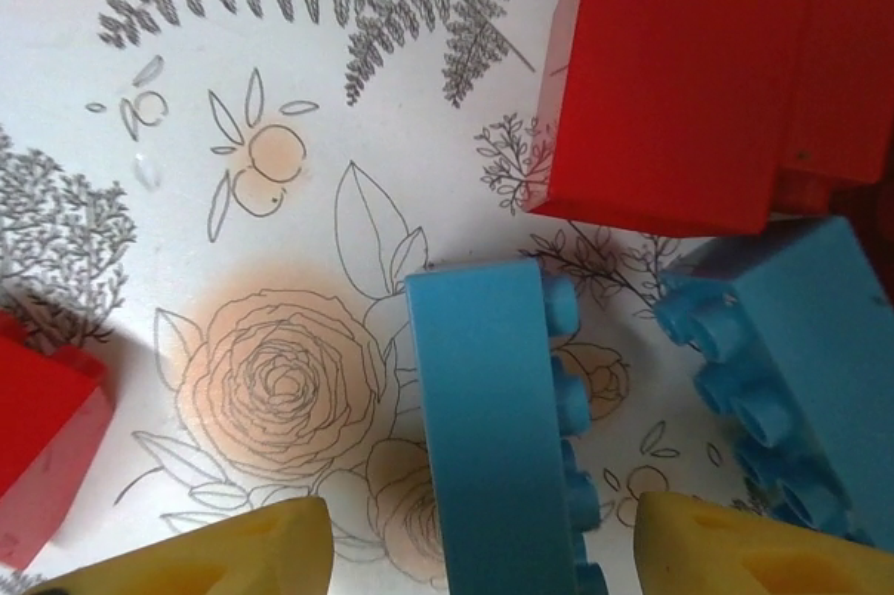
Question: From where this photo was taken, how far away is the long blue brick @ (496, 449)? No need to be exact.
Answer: 83 millimetres.

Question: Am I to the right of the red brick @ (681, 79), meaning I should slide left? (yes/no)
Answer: No.

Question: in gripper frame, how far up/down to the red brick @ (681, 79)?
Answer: Shift 66 millimetres up.

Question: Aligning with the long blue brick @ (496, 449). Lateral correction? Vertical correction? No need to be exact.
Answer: Right 1 millimetre, then up 18 millimetres.

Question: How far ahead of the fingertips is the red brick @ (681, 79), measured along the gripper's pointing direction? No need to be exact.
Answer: 15 millimetres.

